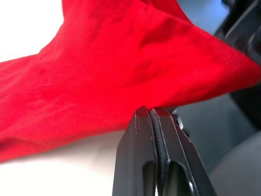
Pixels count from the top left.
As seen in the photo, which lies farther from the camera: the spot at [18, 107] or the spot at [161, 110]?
The spot at [18, 107]
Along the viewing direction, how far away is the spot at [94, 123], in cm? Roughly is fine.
11 cm
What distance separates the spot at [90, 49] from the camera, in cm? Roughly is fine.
12 cm
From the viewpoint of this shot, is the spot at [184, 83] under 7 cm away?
Nope
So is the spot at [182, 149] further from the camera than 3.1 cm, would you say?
Yep
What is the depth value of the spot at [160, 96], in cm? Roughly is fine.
10 cm
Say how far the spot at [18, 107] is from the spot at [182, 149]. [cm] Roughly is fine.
17 cm
